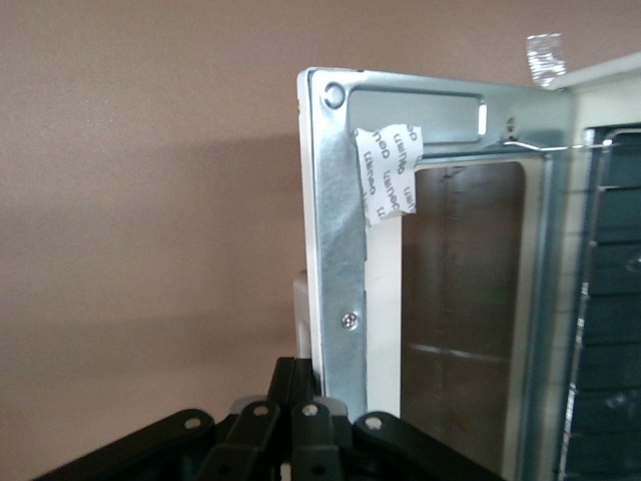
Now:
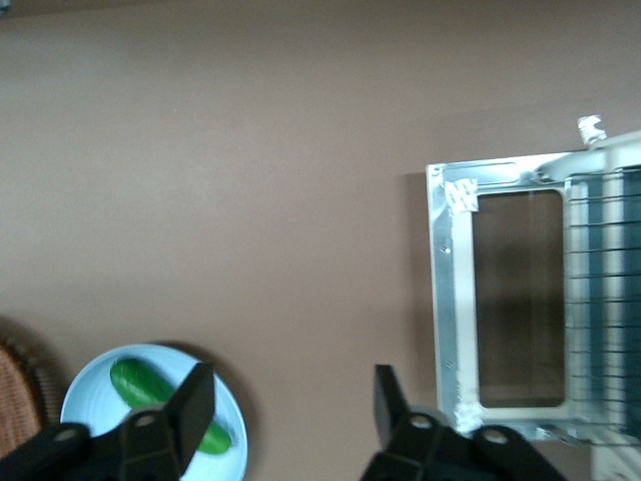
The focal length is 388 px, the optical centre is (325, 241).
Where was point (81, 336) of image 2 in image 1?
out of view
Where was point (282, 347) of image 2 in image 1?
[29, 416]
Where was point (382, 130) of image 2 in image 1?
[183, 31]
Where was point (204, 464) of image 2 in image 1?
out of view
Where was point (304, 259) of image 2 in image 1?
[53, 269]
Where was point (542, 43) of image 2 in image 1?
out of view
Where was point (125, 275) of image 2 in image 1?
out of view
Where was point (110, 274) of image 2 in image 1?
out of view
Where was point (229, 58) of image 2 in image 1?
out of view
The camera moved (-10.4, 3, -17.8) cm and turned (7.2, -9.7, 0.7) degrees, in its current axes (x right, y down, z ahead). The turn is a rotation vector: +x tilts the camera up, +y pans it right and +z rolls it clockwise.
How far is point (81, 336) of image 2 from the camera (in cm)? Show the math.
Same point in image 1: out of view, so can't triangulate
Estimated depth ≈ 46.9 cm
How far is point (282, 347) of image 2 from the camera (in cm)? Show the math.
Same point in image 1: (29, 416)
Lens distortion: small
Without the rotation = (29, 416) rotated by (-7.2, 9.7, -0.7) degrees = (110, 459)
Parallax in x = 110 - 282 = -172 px
Pixels from centre = 110 - 325 = -215 px
Depth = (focal length × move right - pixels from centre × move ahead) / parallax = (388 × (-10.4) - (-215) × (-17.8)) / (-172) = (-4035.2 - 3827) / (-172) = -7862.2 / (-172) = 45.7 cm
